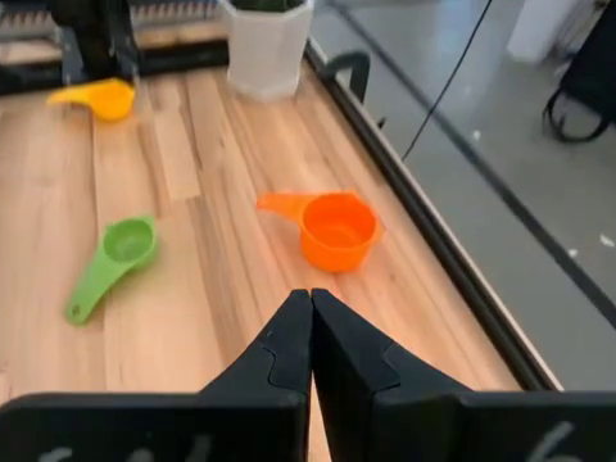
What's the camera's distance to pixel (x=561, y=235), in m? About 1.76m.
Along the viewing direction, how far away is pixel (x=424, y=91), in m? It's roughly 2.37m from the lens.
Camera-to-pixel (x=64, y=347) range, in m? 0.40m, roughly.
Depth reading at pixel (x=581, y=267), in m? Its depth is about 1.67m.
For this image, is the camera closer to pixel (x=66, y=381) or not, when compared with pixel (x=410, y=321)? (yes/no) yes
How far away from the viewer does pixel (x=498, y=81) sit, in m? That's 2.50m.
